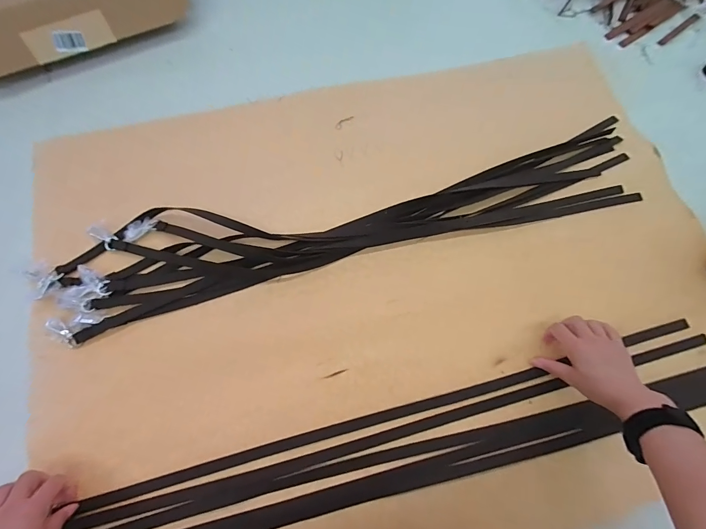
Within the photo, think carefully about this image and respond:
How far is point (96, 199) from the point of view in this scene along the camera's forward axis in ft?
1.807

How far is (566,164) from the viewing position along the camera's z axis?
2.117 feet

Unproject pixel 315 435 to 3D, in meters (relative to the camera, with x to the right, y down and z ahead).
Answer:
(-0.051, 0.236, 0.469)

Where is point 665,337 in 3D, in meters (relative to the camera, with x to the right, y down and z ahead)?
(0.481, 0.113, 0.540)

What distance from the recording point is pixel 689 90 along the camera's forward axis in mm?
723

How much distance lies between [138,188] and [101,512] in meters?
0.466

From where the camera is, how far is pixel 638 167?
634mm

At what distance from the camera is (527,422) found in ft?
1.598

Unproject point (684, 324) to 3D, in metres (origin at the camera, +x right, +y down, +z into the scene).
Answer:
(0.515, 0.094, 0.546)

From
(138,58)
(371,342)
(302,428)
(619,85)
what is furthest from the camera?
(619,85)

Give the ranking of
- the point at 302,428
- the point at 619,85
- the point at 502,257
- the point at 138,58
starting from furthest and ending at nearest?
the point at 619,85 > the point at 138,58 > the point at 502,257 > the point at 302,428

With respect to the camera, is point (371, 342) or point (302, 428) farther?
point (371, 342)

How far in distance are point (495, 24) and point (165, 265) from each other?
922mm

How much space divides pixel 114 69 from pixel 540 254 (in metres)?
0.854

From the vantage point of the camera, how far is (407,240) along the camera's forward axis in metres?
0.582

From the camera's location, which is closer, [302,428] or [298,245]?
[302,428]

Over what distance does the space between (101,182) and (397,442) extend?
60.7 cm

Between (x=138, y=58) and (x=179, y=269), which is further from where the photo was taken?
(x=138, y=58)

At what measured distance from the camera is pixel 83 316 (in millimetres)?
501

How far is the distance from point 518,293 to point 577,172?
0.264m

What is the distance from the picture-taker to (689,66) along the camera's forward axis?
73.6cm

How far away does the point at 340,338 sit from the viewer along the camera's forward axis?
1.698ft

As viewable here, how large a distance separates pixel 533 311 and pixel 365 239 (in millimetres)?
293
